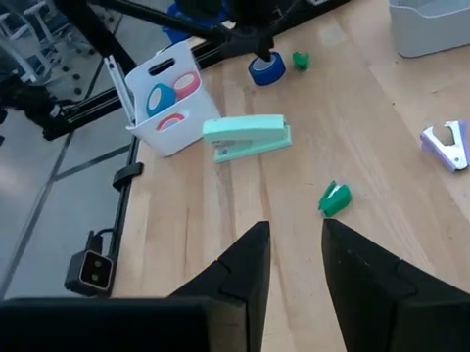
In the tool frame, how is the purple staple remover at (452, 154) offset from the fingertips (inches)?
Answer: Shift 7.2 in to the right, 1.4 in down and 8.5 in forward.
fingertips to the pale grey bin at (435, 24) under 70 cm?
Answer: yes
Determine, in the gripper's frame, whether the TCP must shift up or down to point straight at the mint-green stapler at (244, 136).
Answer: For pointing at the mint-green stapler at (244, 136), the required vertical shift in the tool frame is down.
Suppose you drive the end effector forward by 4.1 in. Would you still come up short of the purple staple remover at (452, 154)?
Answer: yes
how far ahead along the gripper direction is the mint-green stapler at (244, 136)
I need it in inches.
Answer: Around 12.8 in to go.
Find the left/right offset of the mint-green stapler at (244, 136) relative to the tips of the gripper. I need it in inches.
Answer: It comes to 1.5 in to the left.
